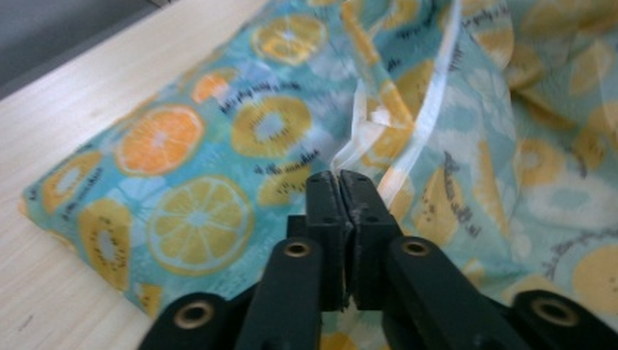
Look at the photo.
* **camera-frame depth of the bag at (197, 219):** 169 millimetres.
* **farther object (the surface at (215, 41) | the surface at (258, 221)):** The surface at (215, 41).
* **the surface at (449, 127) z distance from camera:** 157 millimetres.
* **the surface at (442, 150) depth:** 148 millimetres.
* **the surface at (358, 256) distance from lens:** 77 millimetres.
